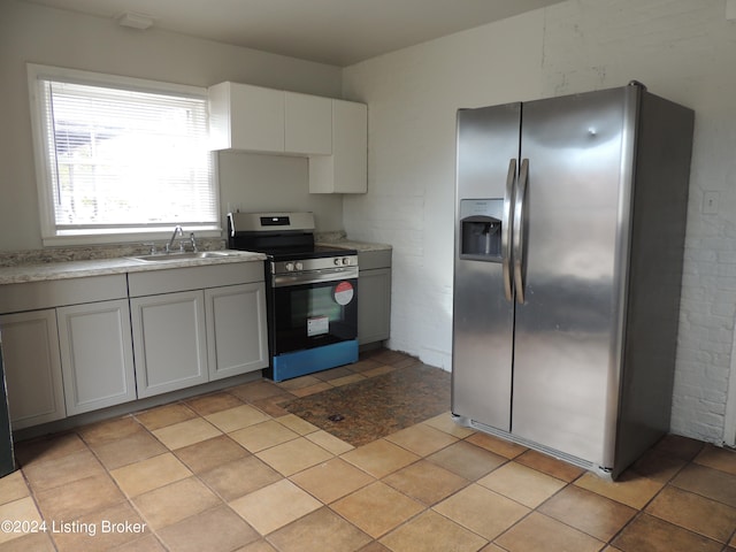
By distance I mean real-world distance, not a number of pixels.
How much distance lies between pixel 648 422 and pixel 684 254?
902 millimetres

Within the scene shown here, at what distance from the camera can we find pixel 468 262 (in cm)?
284

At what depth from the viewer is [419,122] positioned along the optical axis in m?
4.10

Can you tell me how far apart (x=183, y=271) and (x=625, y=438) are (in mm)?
2598

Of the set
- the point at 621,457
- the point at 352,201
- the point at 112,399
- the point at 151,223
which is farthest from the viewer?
the point at 352,201

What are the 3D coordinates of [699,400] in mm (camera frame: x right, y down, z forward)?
(1768, 665, 2830)

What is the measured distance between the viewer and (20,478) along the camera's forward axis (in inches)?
97.4

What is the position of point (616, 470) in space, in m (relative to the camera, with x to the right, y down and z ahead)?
(1.15, 0.90, 2.46)

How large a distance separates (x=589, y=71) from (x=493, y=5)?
70 centimetres

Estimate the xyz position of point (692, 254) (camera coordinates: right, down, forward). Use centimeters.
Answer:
(171, -11, 279)

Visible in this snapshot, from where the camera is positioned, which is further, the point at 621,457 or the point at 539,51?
the point at 539,51

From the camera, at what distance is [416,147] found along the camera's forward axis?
4125 millimetres

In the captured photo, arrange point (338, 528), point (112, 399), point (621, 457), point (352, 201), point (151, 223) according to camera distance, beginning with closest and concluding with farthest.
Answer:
point (338, 528) → point (621, 457) → point (112, 399) → point (151, 223) → point (352, 201)

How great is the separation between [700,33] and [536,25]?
0.96 meters

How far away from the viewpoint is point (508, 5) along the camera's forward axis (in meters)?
3.22

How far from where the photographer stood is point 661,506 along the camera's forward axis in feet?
7.39

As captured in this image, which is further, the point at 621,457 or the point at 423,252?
the point at 423,252

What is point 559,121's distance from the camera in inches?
95.7

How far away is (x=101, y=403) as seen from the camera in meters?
3.04

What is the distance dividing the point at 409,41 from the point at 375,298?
6.54 ft

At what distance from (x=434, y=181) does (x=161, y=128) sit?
2.00m

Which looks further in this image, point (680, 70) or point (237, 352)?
point (237, 352)

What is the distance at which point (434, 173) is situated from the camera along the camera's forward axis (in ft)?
13.2
